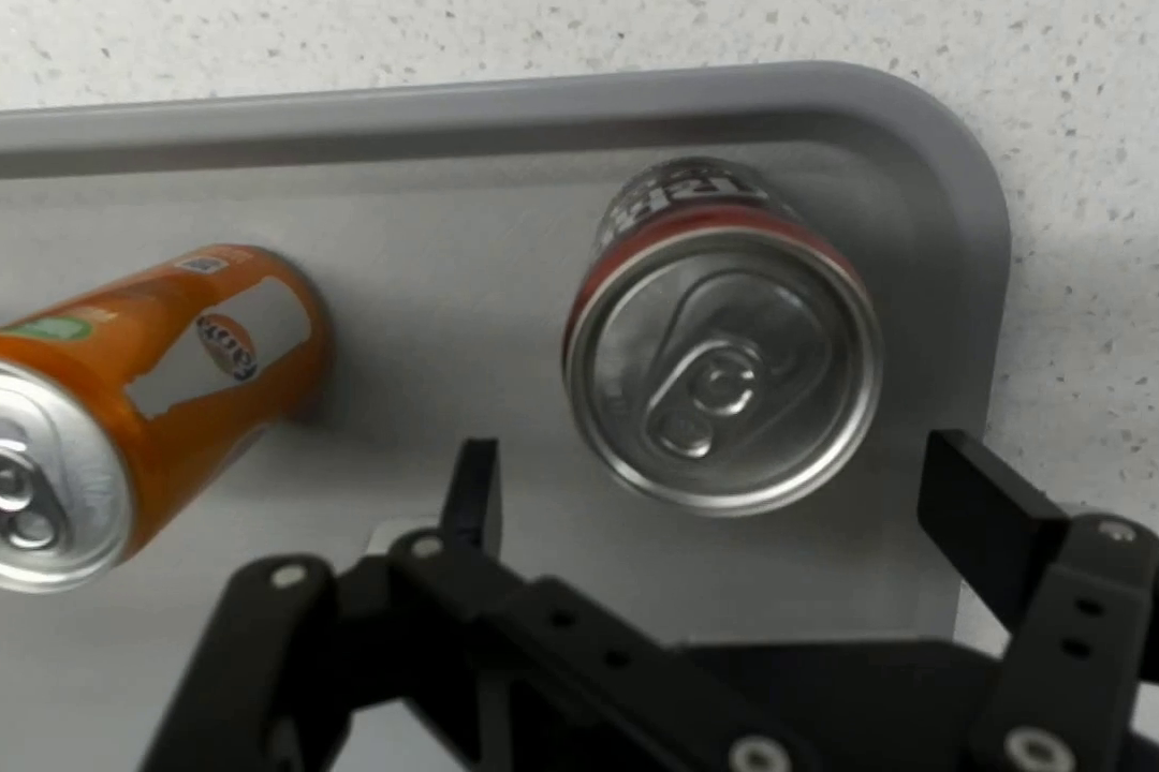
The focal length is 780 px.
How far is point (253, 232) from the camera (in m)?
0.24
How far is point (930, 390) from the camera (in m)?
0.24
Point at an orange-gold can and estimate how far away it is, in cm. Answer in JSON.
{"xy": [77, 414], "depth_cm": 15.3}
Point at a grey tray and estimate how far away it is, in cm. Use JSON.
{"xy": [430, 191], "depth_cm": 23.3}
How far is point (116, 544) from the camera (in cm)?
16.3
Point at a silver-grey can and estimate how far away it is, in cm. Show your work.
Position in the image: (721, 341)
Edges: (579, 292), (879, 392)
Apparent span = √((879 − 579)² + (392 − 292)²) = 316 px
Real span ≈ 5.5 cm
Depth = focal length × real span ÷ apparent span = 780 × 5.5 ÷ 316 = 13.6 cm
